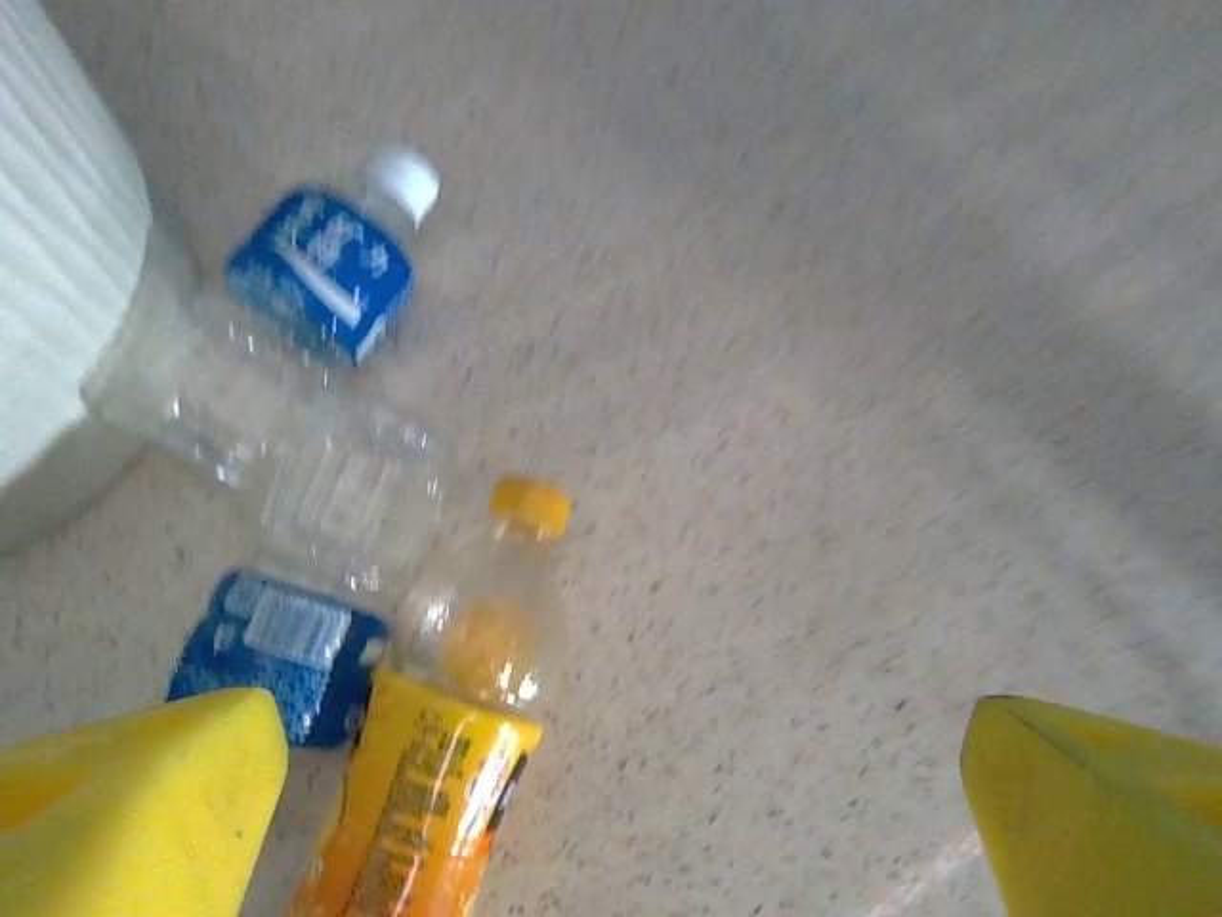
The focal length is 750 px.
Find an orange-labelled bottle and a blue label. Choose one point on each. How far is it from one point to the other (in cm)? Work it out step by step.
Orange-labelled bottle: at (445, 736), depth: about 23.1 cm
Blue label: at (277, 640), depth: about 23.4 cm
Gap in the image plane: about 6.1 cm
Depth gap = 23.4 - 23.1 = 0.3 cm
Total distance = sqrt(gap in the image plane^2 + depth gap^2) = sqrt(6.1^2 + 0.3^2) = 6.1 cm
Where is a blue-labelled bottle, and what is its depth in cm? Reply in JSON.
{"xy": [317, 283], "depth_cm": 27.9}
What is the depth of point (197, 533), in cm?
30.7
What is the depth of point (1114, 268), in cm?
37.6
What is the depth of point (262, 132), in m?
0.370
